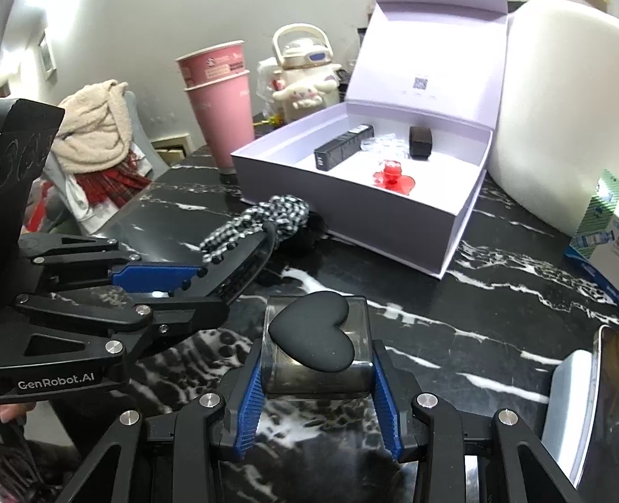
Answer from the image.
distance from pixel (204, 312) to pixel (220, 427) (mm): 75
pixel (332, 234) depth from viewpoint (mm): 244
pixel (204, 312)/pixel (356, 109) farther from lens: pixel (356, 109)
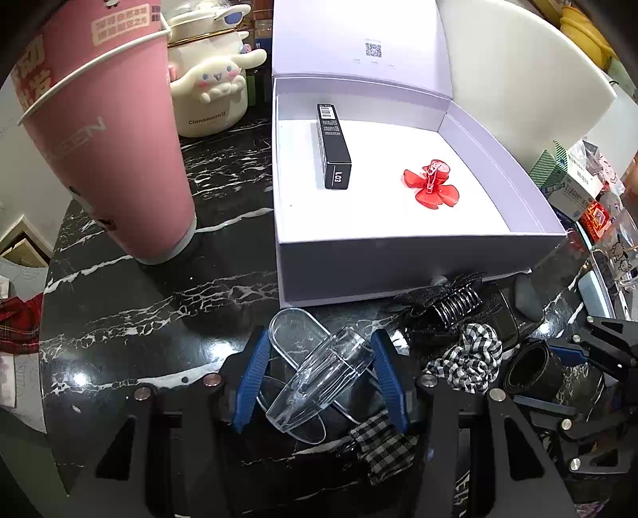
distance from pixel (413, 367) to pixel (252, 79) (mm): 322
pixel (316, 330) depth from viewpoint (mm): 131
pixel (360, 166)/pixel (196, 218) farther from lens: pixel (360, 166)
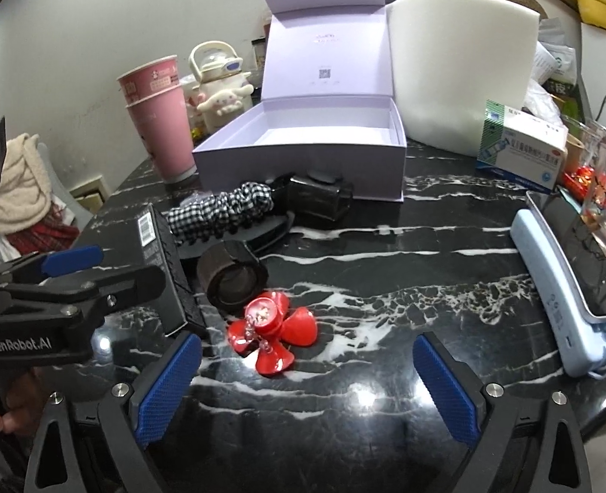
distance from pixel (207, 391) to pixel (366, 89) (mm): 440
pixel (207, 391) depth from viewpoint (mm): 133
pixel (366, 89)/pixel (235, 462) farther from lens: pixel (366, 89)
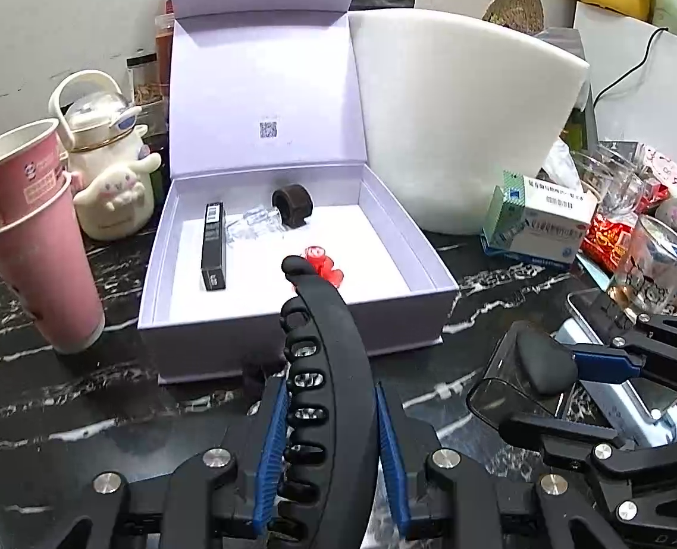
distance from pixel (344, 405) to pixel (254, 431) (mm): 30
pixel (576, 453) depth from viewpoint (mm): 106
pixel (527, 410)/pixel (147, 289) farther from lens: pixel (147, 289)
